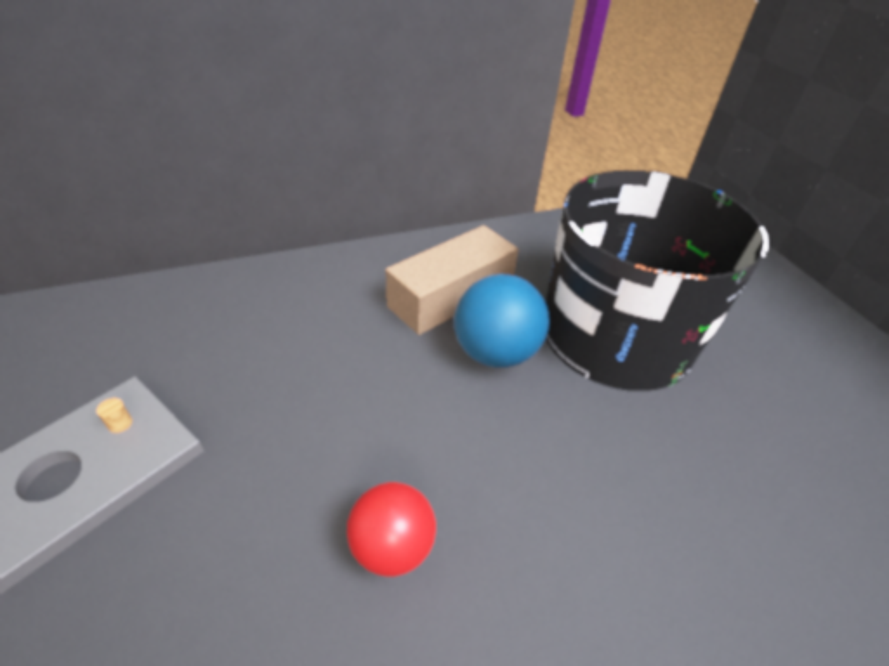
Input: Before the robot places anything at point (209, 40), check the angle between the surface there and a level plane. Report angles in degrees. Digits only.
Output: 90
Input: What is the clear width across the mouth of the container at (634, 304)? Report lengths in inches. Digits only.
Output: 4.6
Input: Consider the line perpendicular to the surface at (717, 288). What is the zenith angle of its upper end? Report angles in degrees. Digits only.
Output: 87
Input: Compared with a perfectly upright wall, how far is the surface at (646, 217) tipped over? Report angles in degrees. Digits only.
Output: 2
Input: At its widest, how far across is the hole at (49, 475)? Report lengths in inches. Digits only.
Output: 1.2
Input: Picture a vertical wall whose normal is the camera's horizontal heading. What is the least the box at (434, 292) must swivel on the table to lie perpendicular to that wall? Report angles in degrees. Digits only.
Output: 47
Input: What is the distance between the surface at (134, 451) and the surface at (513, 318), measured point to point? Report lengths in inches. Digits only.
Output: 9.0
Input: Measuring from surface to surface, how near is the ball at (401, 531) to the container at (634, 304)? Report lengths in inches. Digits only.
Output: 5.8
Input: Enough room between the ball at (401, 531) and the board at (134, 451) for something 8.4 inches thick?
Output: no
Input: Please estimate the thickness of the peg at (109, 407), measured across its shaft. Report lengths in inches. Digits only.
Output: 0.5
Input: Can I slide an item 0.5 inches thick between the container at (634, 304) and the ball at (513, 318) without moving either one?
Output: no
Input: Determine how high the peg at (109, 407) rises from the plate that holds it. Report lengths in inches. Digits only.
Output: 0.6
